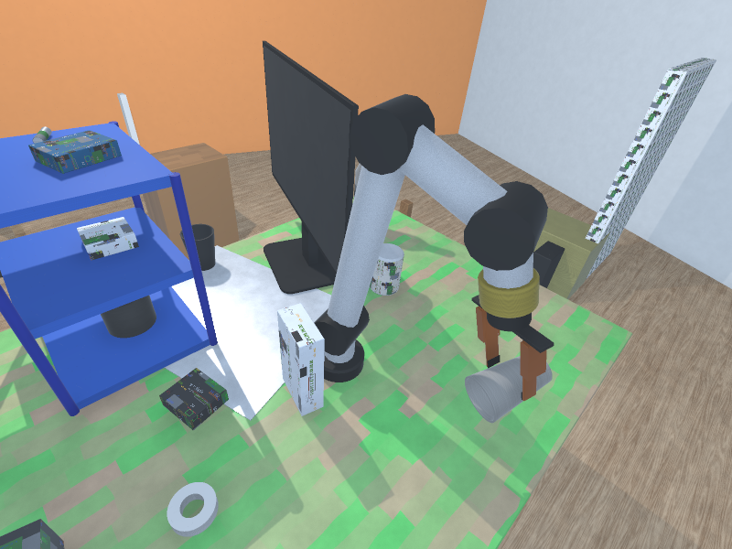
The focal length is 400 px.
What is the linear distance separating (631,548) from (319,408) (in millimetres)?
1391

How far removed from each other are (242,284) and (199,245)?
133 millimetres

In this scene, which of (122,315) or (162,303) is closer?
(122,315)

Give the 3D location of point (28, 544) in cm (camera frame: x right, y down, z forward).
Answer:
(-39.0, 31.3, 45.8)

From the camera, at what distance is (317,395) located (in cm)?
68.3

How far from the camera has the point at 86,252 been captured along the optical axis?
2.316 ft

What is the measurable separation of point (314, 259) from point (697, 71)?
2121mm

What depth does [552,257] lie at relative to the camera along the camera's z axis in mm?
2169

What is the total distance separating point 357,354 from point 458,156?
1.473ft

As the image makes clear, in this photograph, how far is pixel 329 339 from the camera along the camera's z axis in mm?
698

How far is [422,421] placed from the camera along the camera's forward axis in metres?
0.707

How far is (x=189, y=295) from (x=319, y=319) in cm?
39.8

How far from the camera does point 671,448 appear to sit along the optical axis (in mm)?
1683

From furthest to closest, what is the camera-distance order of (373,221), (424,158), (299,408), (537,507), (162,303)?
(537,507) → (162,303) → (299,408) → (373,221) → (424,158)

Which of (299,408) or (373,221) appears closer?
(373,221)

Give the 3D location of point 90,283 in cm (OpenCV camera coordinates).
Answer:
(-44.8, 1.4, 64.2)

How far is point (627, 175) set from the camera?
2003mm

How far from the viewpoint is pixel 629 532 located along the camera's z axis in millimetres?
1408

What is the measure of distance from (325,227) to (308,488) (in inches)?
18.23

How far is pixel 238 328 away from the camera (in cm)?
84.6

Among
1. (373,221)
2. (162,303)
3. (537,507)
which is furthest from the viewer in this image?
(537,507)

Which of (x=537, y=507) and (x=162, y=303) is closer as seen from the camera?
(x=162, y=303)

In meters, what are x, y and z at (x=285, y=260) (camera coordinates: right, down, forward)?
(-0.212, -0.037, 1.035)
